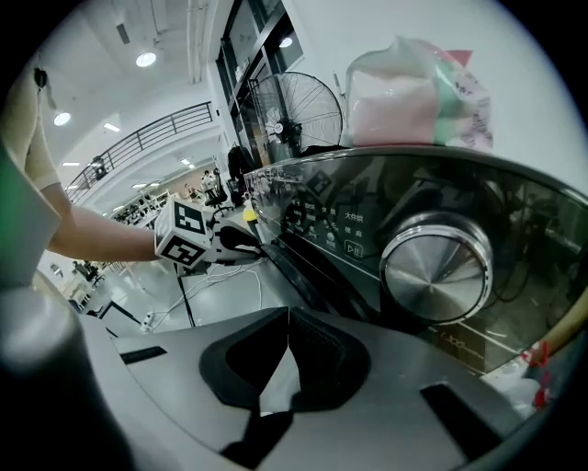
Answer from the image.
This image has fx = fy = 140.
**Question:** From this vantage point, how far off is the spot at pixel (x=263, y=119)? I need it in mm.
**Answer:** 1962 millimeters

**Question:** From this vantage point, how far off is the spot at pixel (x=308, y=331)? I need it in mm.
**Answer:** 78 millimeters

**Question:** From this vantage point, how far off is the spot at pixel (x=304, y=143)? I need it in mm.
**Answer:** 962 millimeters

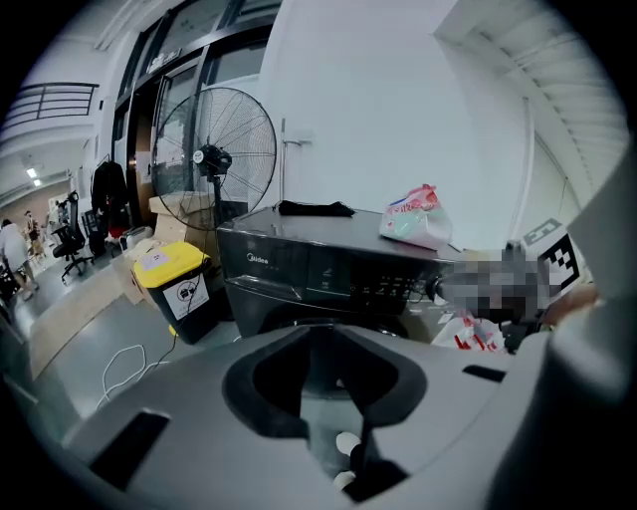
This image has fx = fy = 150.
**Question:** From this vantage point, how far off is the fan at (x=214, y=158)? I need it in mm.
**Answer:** 636 millimeters

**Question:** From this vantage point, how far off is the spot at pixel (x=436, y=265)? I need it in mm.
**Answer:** 243 millimeters

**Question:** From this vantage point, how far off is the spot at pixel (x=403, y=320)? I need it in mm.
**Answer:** 304 millimeters

